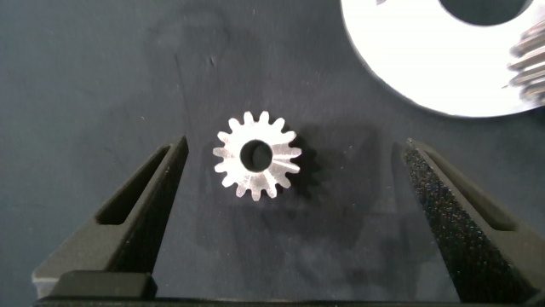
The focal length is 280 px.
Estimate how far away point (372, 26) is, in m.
0.143
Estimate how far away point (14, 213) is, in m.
0.171
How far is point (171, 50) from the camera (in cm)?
16.0
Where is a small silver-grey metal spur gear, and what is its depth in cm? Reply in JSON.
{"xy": [254, 133], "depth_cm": 13.1}
